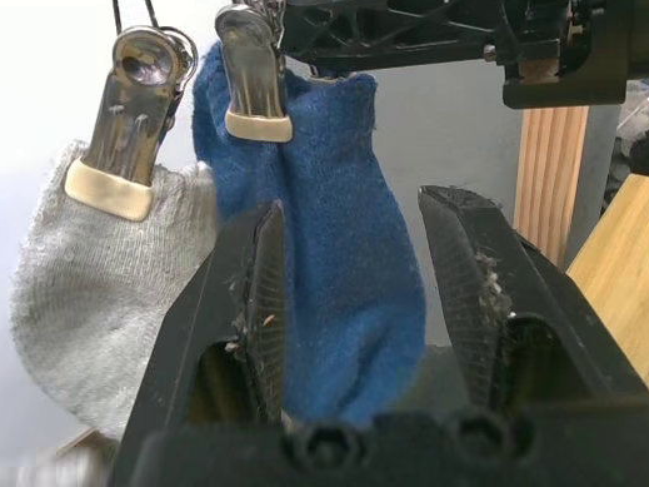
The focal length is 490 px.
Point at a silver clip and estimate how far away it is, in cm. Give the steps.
Pixel: (248, 24)
Edges: (223, 61), (285, 58)
Apparent size = √((285 - 223)² + (61 - 58)²) = 62 px
Physical size ≈ 1.6 cm
Depth = focal length × physical size / apparent size = 490 × 1.6 / 62 = 12.6 cm
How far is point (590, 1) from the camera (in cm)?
10.5
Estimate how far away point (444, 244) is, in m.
0.094
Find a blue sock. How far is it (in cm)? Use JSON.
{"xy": [354, 233], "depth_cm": 15.3}
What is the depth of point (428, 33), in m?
0.122
